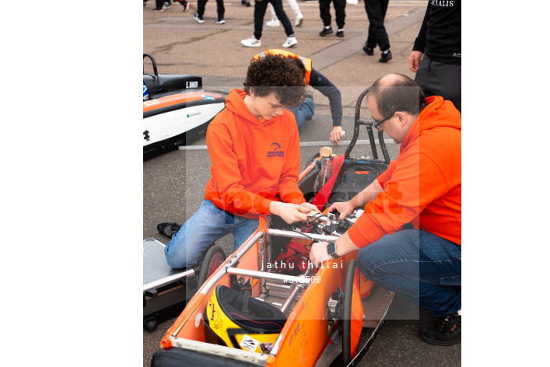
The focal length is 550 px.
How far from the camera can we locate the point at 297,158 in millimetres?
3918

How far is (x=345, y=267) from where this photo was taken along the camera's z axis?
3.34m

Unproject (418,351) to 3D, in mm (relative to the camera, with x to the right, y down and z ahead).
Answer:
(874, 1024, 3266)

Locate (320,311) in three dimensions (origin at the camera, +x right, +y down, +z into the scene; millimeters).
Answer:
(247, 702, 2980)

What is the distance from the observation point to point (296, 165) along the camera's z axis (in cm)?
392

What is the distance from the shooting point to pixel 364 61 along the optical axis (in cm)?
910

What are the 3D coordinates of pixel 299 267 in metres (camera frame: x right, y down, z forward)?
(0.16, 0.55, 3.59)

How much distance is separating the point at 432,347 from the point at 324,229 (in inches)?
39.0

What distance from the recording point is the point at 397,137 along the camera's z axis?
10.3ft

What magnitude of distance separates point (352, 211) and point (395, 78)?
3.57 feet

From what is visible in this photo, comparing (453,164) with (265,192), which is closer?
(453,164)

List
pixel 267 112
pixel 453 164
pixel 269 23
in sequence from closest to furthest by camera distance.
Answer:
pixel 453 164
pixel 267 112
pixel 269 23

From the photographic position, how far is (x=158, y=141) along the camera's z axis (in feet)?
19.8

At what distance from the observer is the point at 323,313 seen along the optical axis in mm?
3033

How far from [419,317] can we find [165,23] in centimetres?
1135

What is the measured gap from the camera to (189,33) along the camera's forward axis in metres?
12.0

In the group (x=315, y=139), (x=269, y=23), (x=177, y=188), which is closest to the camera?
(x=177, y=188)

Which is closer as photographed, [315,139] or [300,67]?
[300,67]

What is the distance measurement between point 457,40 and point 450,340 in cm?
230

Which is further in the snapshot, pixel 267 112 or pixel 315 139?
pixel 315 139

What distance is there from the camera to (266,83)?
3.40 metres

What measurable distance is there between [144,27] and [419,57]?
922 centimetres

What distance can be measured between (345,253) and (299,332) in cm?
57
